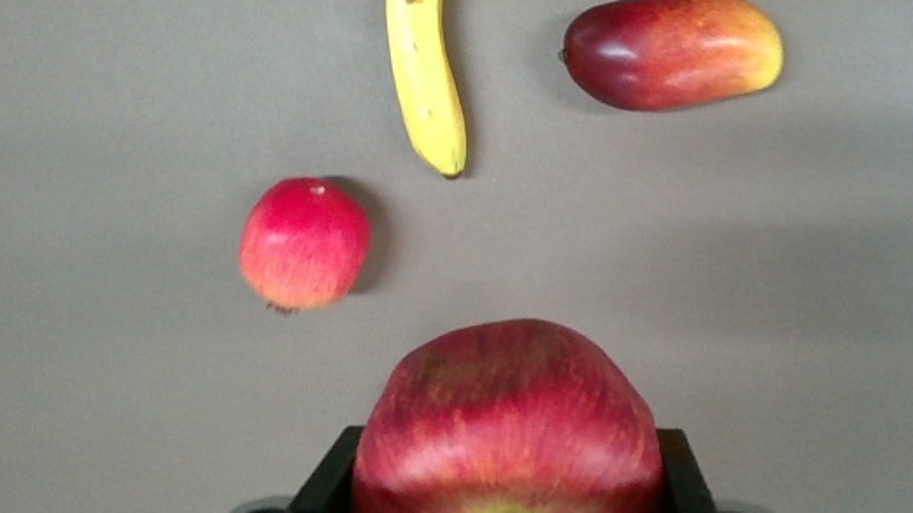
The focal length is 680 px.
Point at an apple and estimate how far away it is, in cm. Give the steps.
Pixel: (509, 470)
Edge pixels: (353, 477), (661, 477)
Size in pixels = 661 - 353 = 308 px
Physical size ≈ 6.0 cm
Distance = focal length · physical size / size in pixels = 680 · 6.0 / 308 = 13.2 cm
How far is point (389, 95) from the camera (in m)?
0.433
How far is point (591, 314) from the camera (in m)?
0.448
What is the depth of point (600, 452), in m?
0.127
